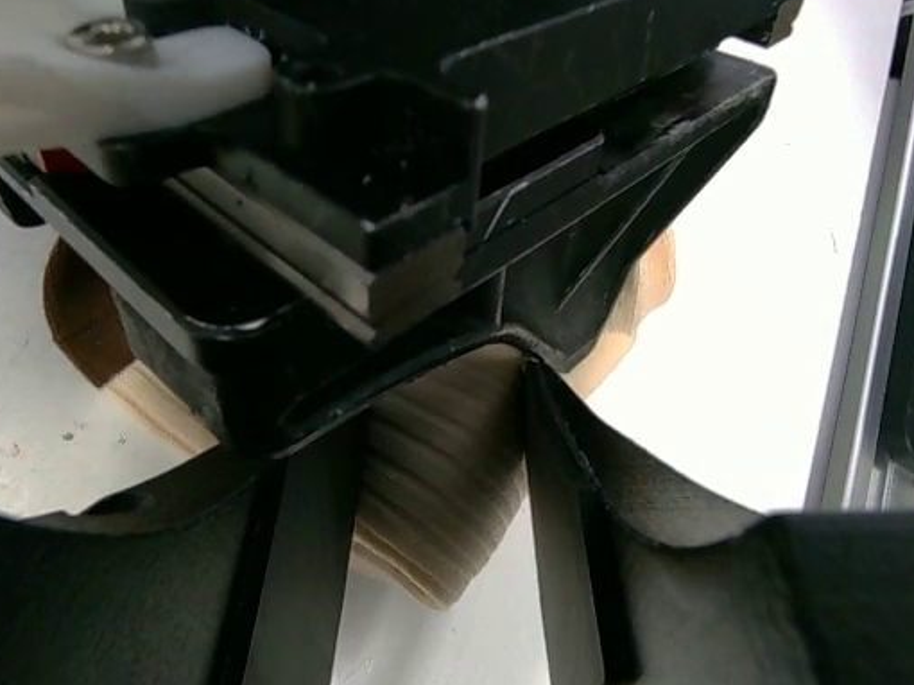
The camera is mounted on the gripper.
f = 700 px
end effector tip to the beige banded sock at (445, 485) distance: 1in
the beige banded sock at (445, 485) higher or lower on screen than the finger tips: lower
